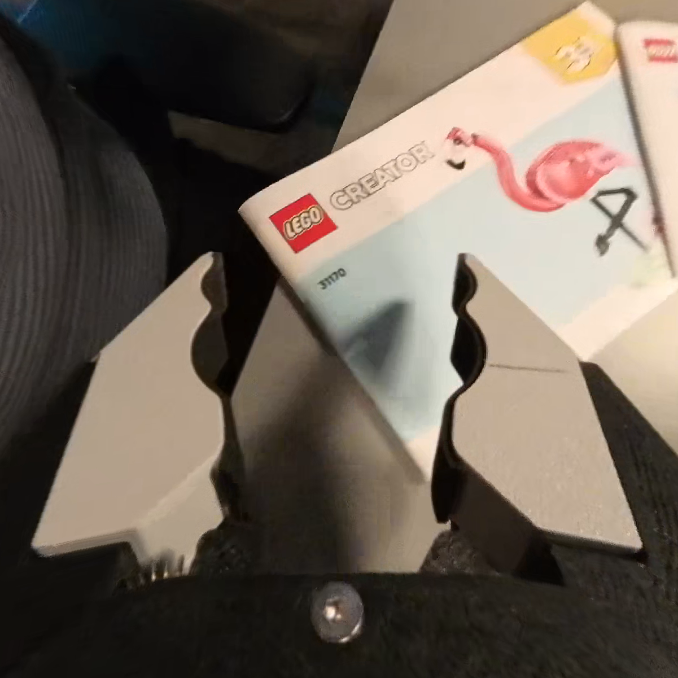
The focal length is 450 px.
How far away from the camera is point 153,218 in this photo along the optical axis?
24.4 cm

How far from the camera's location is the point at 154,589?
55 mm

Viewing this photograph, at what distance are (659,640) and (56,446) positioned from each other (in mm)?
86

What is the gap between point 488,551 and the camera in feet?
0.239

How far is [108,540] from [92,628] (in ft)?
0.044

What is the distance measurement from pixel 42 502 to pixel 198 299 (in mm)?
53

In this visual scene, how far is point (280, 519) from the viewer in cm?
15.8

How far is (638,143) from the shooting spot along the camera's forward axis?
0.609ft

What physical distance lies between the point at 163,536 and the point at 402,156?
169 mm

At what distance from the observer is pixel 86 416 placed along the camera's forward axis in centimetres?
8.1

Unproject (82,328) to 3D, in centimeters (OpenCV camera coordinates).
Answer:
(-11.0, -0.6, 19.6)

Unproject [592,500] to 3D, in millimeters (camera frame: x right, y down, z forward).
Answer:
(36, 22, 68)

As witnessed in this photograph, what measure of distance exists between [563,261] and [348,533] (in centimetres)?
12.7

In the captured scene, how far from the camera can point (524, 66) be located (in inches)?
7.78

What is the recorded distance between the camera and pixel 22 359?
0.169 metres

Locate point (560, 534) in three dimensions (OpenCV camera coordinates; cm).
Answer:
(3.0, 2.6, 6.4)

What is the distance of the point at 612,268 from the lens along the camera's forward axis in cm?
17.2
